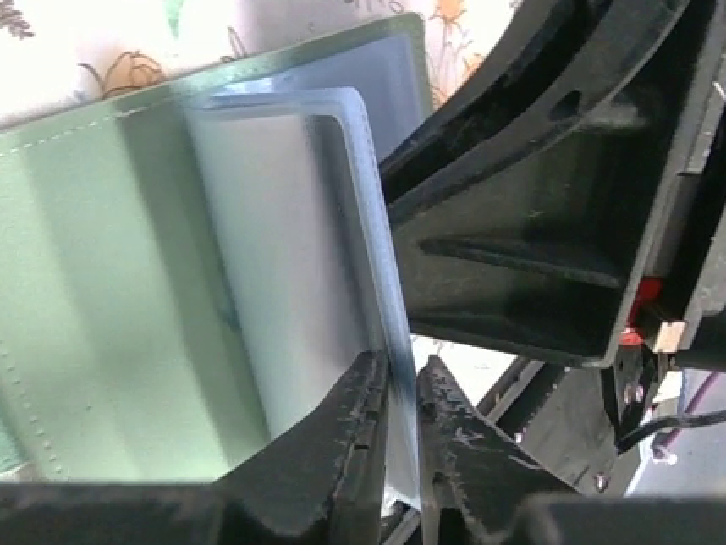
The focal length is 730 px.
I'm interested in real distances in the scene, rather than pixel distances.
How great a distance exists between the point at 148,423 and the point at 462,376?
14.5 cm

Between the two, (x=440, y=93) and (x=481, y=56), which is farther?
(x=481, y=56)

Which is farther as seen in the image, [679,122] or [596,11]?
[596,11]

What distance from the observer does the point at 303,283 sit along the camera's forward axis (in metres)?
0.154

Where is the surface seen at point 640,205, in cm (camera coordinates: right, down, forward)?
(6.3, -1.5, 16.1)

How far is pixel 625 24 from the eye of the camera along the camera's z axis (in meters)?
0.149

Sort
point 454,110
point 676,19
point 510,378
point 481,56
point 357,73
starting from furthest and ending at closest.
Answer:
point 510,378 → point 481,56 → point 357,73 → point 454,110 → point 676,19

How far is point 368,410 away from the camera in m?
0.109

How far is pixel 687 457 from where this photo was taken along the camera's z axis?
0.553m

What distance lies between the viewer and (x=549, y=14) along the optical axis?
17.9 cm

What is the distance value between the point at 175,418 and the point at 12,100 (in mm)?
78

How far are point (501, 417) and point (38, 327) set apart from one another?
0.726 feet

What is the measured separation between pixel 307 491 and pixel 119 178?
10.1 cm

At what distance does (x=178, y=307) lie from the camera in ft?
0.570

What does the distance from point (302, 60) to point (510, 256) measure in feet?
0.270

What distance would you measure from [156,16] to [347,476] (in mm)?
127

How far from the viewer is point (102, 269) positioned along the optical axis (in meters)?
0.157

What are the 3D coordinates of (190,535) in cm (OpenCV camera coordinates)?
(-0.8, 1.2, 3.3)

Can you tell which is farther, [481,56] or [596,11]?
[481,56]

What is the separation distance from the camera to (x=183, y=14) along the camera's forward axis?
174 millimetres

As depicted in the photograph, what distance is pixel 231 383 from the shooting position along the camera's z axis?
186 mm

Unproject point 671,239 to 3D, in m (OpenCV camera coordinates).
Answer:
(0.074, -0.008, 0.170)

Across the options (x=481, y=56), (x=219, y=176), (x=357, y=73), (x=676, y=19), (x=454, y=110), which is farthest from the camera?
(x=481, y=56)
